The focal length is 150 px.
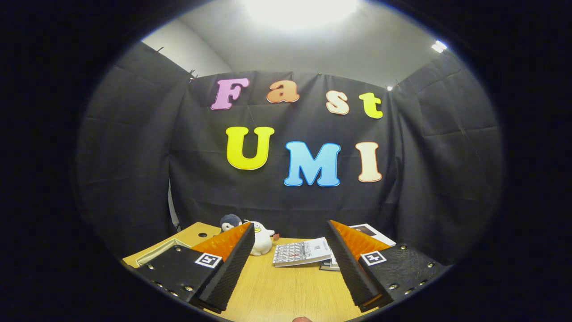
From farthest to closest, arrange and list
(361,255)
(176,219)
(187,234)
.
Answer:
(176,219), (187,234), (361,255)

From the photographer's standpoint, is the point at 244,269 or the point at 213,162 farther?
the point at 213,162

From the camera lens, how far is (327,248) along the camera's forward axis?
0.504 meters

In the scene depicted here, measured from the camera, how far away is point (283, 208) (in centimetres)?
88.0

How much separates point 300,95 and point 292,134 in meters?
0.340

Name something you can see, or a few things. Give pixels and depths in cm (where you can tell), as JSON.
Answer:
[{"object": "wooden table", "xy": [277, 290]}, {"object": "small white plush toy", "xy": [261, 239], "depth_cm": 56.3}, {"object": "booklet", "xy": [300, 252], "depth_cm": 51.8}, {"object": "black cloth wall", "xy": [133, 156]}]

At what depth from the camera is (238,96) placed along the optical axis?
89.8 centimetres

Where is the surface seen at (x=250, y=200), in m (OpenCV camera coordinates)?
(-0.252, 0.241, 0.879)

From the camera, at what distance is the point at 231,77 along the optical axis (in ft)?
2.938

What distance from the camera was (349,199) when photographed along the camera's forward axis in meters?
0.873

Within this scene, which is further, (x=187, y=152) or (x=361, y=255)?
(x=187, y=152)

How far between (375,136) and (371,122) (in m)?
0.122

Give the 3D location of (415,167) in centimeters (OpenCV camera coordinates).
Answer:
(85.7, 0.9, 73.0)

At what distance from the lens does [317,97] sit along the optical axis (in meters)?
0.907

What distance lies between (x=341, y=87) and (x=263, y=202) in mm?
1094

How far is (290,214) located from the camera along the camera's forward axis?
0.876 metres

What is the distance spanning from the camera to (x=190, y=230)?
0.667m

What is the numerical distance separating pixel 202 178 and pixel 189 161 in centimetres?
17.9
